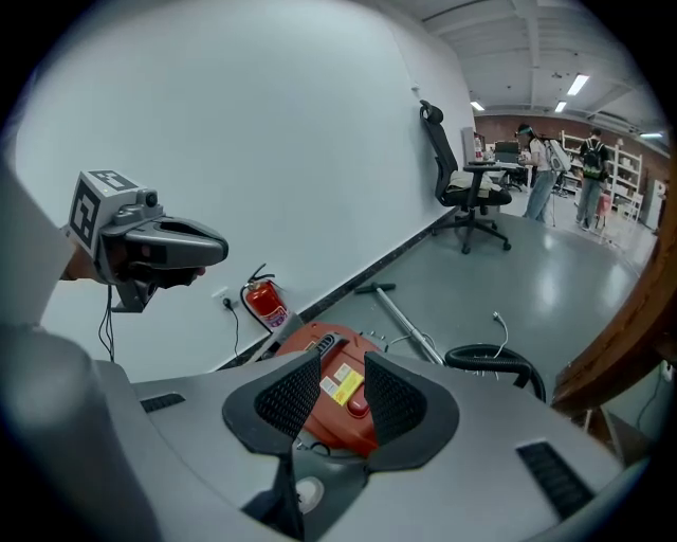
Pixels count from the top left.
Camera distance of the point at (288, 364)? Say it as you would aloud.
Eight centimetres.
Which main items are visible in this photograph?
The photograph shows a fire extinguisher, an office chair, a vacuum cleaner with a hose, a handheld gripper device, shelves and two people.
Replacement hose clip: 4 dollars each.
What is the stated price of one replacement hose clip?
4 dollars
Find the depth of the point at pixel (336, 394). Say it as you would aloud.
Twenty-three centimetres.
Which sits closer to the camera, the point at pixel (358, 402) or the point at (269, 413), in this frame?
The point at (269, 413).
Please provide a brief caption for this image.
Gripper view of a workshop floor
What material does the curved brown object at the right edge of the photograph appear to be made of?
It appears to be made of wood.
